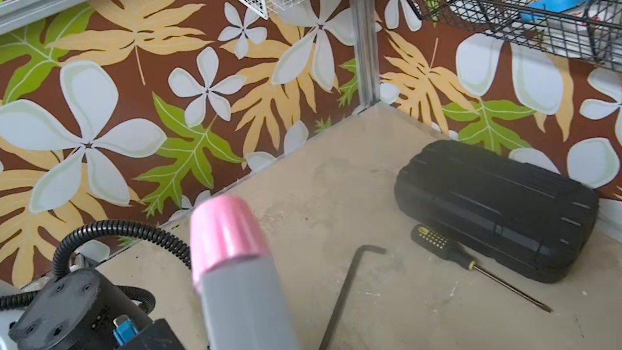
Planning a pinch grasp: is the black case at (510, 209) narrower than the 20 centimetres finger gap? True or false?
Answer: true
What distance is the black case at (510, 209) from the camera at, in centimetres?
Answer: 49.6 centimetres.
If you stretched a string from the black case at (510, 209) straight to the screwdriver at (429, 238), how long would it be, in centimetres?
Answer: Approximately 11.2 centimetres.
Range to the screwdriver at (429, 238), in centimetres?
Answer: Estimated at 55.0 centimetres.
